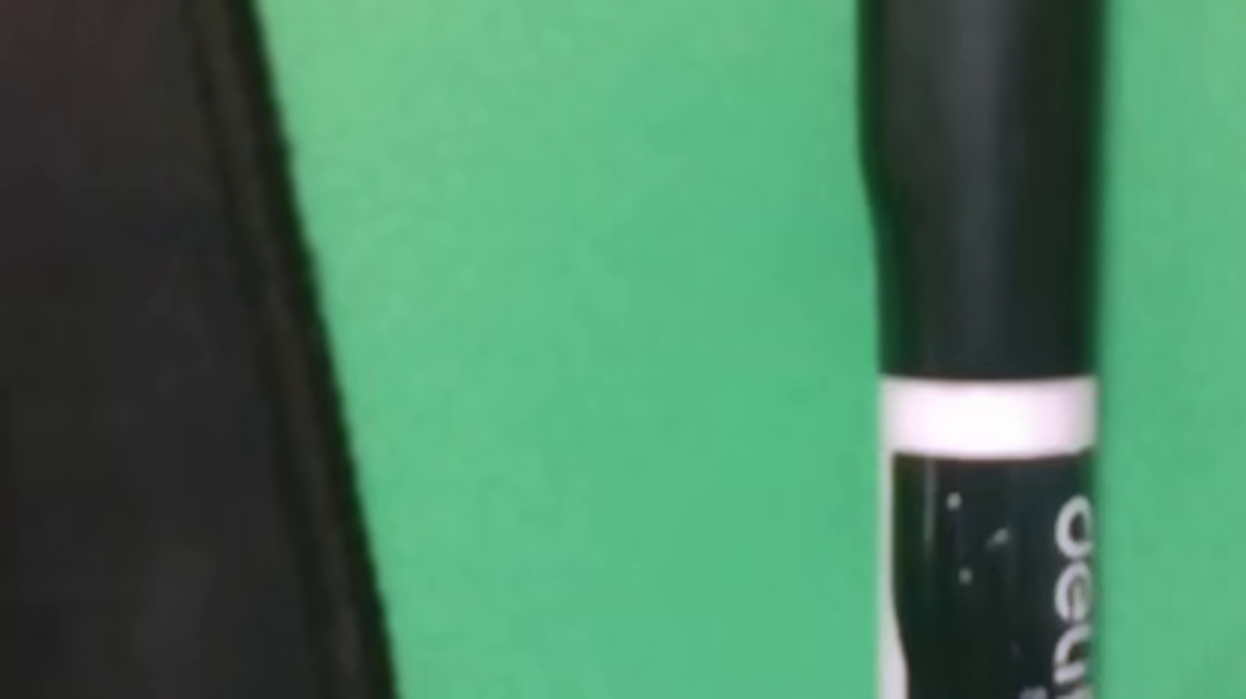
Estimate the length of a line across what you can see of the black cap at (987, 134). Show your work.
True size ≈ 1.6 cm
Edge pixels: (865, 134), (1098, 134)
Size in pixels = 1098 − 865 = 233 px
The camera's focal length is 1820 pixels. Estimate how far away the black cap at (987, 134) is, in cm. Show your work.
Depth = focal length × true size ÷ size in pixels = 1820 × 1.6 ÷ 233 = 12.5 cm
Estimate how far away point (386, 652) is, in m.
0.138
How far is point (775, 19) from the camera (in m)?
0.134
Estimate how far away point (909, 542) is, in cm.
12.5
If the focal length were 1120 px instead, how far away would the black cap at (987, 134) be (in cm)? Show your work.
Depth = focal length × true size ÷ size in pixels = 1120 × 1.6 ÷ 233 = 7.7 cm
